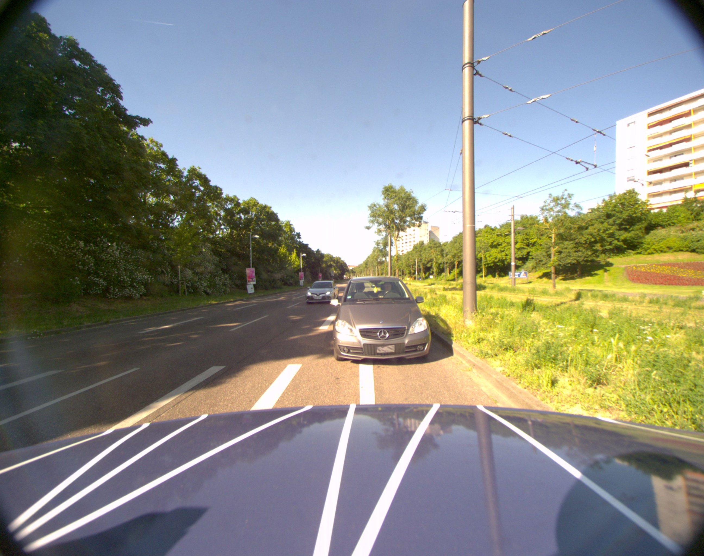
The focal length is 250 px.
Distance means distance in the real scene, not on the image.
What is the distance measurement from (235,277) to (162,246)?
8555 mm

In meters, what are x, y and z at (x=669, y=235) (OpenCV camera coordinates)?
(42.57, -6.13, 33.33)

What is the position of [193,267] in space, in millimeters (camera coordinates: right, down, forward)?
(-14405, -1195, 22307)

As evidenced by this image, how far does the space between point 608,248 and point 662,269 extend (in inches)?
296

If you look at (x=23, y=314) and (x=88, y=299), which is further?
(x=88, y=299)

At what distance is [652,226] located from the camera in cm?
3625

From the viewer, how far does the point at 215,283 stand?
2219cm

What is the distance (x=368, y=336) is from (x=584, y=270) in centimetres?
4660

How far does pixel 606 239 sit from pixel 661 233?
9.24 metres

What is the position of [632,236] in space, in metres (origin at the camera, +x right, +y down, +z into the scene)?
(38.58, -6.16, 34.15)

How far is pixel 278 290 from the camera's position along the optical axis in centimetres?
3310

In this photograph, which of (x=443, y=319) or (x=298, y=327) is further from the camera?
(x=298, y=327)

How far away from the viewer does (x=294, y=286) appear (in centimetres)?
4207

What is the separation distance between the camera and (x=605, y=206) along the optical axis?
35895 millimetres

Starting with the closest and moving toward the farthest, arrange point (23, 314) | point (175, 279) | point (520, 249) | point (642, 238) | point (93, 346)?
point (93, 346) < point (23, 314) < point (175, 279) < point (642, 238) < point (520, 249)

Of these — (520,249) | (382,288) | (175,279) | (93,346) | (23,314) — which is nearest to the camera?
(382,288)

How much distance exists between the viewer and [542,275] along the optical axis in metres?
41.0

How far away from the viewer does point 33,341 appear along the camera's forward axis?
779 cm

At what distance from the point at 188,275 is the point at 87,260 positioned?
7256 mm

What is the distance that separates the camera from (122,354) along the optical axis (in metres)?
6.12

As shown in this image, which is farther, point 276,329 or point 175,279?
point 175,279

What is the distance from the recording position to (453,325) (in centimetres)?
657

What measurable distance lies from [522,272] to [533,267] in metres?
2.07
